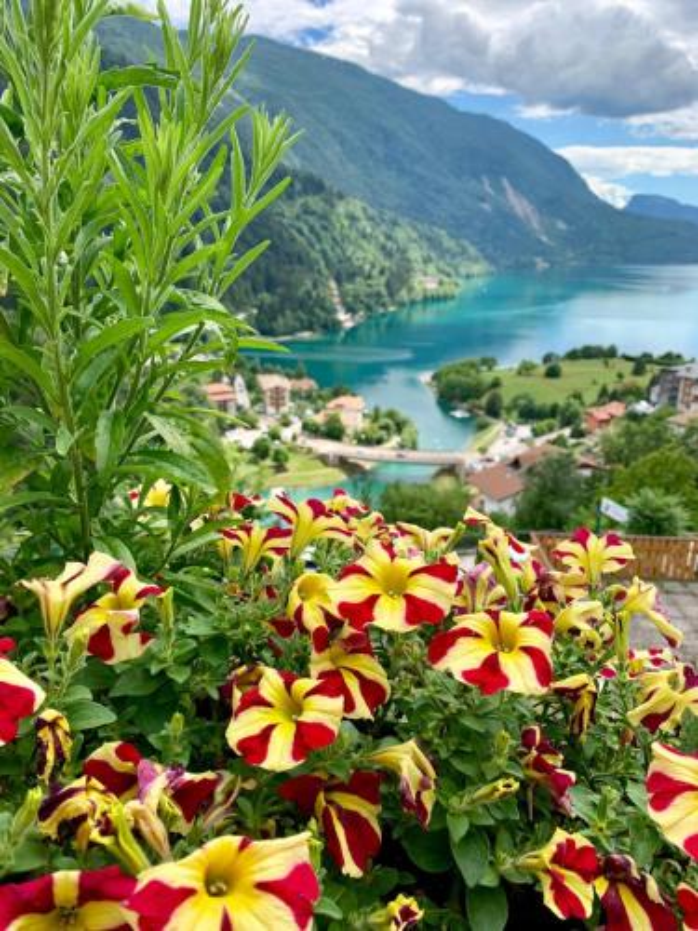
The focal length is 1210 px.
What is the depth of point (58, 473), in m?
0.66
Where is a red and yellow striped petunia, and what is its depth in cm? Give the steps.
Pixel: (395, 591)
Endpoints: (334, 593), (455, 589)
Apparent span = sqrt((455 - 334)^2 + (593 - 589)^2) = 121 px
Real span ≈ 6.5 cm
Distance from the camera = focal length * real span / apparent span = 1210 * 6.5 / 121 = 65.0 cm
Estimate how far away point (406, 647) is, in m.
0.66
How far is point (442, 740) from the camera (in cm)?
65.1
